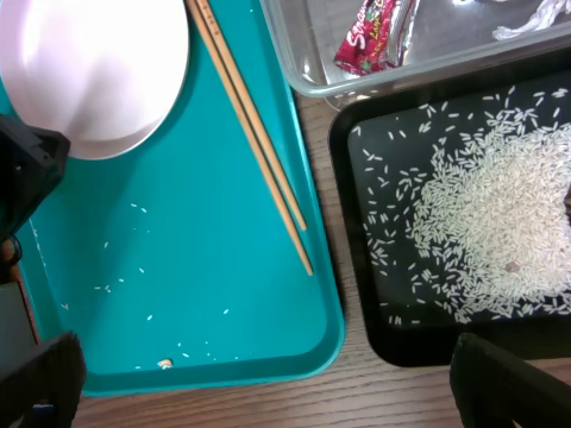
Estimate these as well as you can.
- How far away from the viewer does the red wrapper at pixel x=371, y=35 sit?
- 264 mm from the camera.
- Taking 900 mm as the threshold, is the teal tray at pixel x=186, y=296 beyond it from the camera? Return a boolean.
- False
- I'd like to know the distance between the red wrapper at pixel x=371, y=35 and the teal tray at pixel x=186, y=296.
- ~258 mm
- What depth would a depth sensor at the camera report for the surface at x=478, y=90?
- I'd say 267 mm.
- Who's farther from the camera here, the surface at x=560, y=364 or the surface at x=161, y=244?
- That would be the surface at x=161, y=244.
